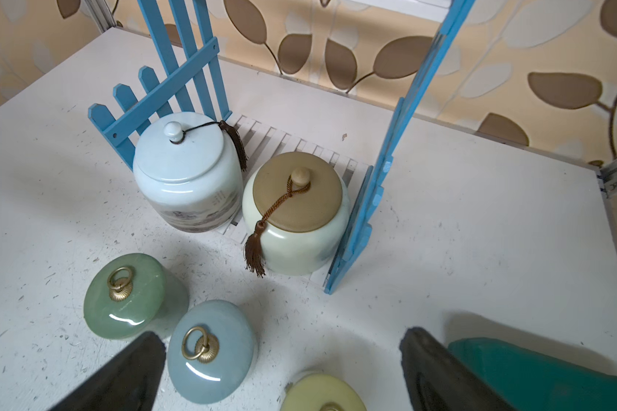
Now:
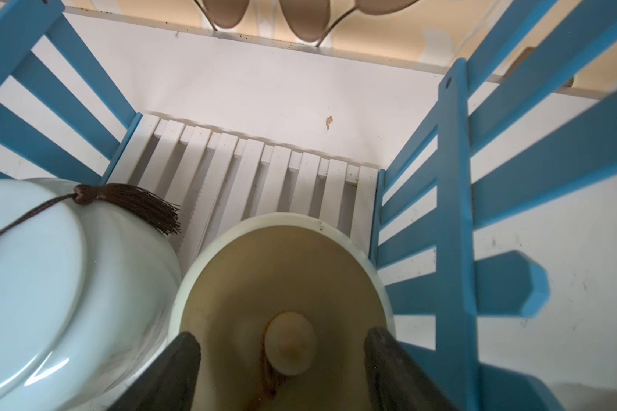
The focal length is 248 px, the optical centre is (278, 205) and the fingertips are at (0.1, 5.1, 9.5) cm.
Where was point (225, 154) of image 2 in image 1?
[276, 141]
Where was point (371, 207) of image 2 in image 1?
[360, 184]
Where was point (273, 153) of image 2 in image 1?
[305, 145]
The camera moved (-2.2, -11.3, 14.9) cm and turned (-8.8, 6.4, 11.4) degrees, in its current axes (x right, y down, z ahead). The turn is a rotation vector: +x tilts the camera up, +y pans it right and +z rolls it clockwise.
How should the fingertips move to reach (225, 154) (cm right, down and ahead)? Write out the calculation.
In image 1: (276, 141)
Lens distortion: small, but non-square pixels can throw off triangulation
Depth ≈ 27.0 cm
Right of the camera ≈ -5.7 cm
Down from the camera ≈ -5.2 cm
Offset = (right, down, depth) - fingertips = (-5.7, -5.2, 27.0) - (0.1, 5.1, 9.5) = (-5.8, -10.3, 17.5) cm
Between the fingers? no
